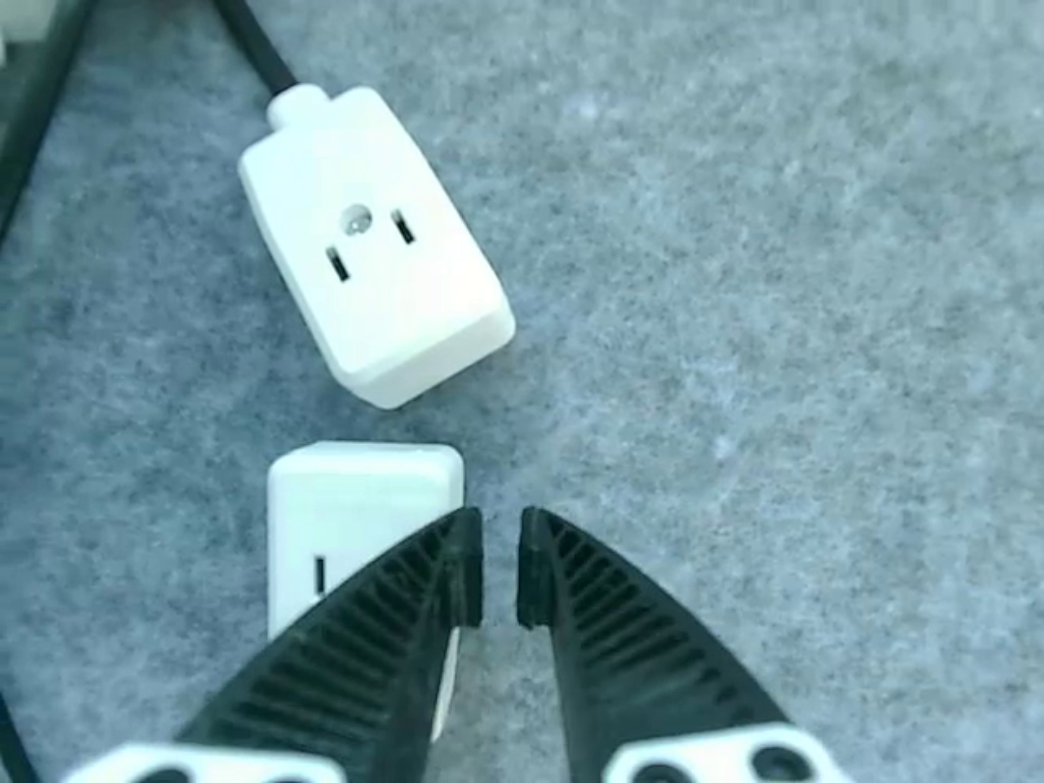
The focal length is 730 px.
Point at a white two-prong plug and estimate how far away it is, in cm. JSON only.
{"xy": [393, 284], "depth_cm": 12.1}
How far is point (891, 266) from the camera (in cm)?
14.5
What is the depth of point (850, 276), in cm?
14.5
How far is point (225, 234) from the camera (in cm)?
14.6
